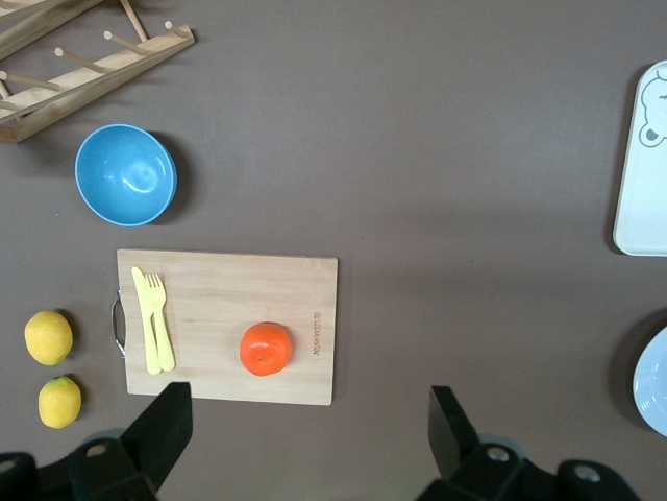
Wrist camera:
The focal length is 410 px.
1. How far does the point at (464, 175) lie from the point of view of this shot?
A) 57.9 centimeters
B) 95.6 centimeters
A) 57.9 centimeters
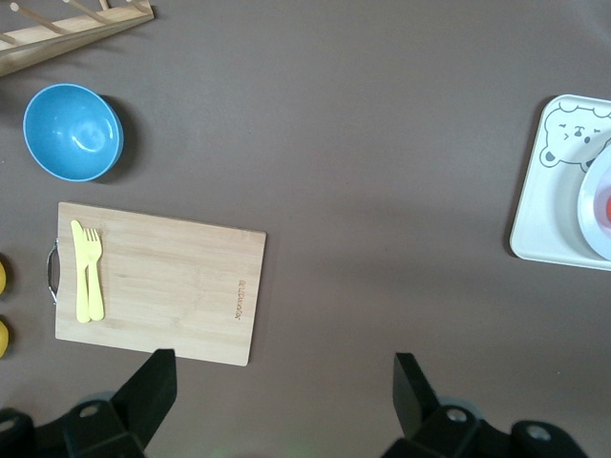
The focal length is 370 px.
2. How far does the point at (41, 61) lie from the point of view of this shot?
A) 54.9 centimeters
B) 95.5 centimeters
A) 54.9 centimeters
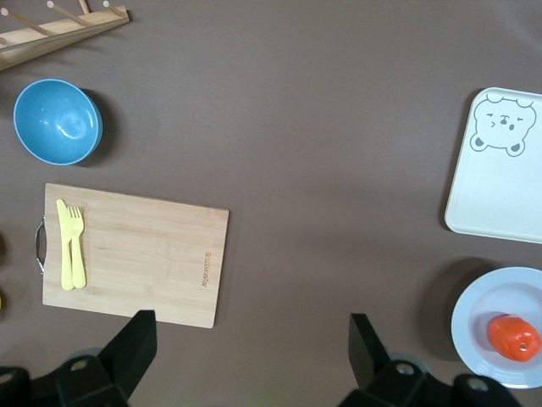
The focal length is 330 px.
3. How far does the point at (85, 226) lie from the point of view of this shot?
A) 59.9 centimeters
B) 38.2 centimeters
A) 59.9 centimeters
